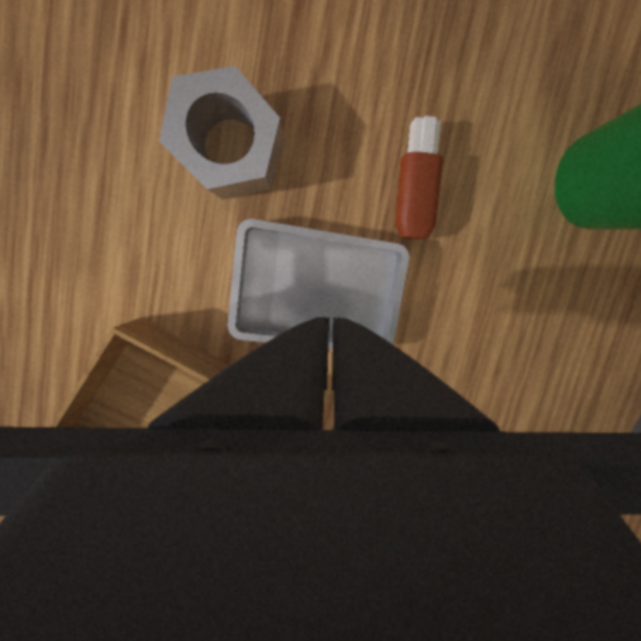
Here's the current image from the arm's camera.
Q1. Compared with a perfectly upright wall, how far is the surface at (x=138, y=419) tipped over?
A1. approx. 90°

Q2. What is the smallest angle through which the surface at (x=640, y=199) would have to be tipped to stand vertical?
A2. approx. 6°

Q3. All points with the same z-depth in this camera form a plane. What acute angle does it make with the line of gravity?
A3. approx. 76°

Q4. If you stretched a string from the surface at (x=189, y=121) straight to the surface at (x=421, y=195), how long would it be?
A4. approx. 3.8 in

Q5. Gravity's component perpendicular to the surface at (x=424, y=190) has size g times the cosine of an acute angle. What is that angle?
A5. approx. 0°

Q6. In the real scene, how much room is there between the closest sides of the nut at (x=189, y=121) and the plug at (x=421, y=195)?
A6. approx. 2.1 in

